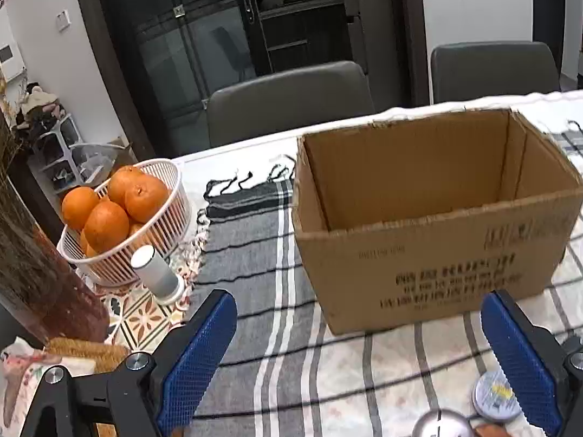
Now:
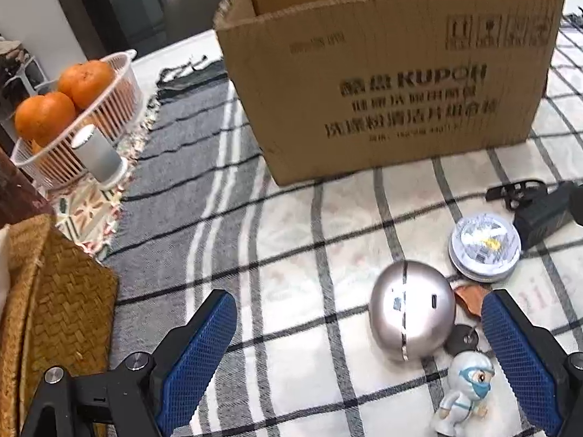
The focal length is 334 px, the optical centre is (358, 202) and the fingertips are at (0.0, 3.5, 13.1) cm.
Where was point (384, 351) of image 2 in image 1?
out of view
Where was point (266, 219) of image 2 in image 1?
[324, 363]
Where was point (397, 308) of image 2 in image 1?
out of view
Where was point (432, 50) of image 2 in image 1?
[472, 250]
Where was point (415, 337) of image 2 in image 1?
out of view
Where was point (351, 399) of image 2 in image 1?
out of view
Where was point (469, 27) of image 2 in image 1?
[505, 232]
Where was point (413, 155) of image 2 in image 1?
[448, 313]
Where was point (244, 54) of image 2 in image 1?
[319, 257]
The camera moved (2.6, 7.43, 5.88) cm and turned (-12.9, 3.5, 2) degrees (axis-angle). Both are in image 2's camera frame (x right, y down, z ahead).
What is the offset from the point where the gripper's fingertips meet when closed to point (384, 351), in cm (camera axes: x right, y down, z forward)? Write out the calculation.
Match in image 1: out of view, so can't triangulate
Depth ~ 17.7 cm
Right of the camera ~ 1.5 cm
Down from the camera ~ 8.5 cm
From the fingertips = (right, down, depth) - fingertips = (1.5, 8.5, 17.7) - (0.0, 3.5, 13.1) = (1.5, 5.0, 4.6) cm
Would closing now pinch that exact spot? no
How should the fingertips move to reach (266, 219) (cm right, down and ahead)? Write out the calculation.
Match in image 1: (324, 363)
Lens distortion: too large to triangulate
Depth ~ 26.2 cm
Right of the camera ~ -7.5 cm
Down from the camera ~ 1.3 cm
From the fingertips = (right, down, depth) - fingertips = (-7.5, 1.3, 26.2) - (0.0, 3.5, 13.1) = (-7.5, -2.2, 13.1) cm
Would closing now pinch that exact spot? no
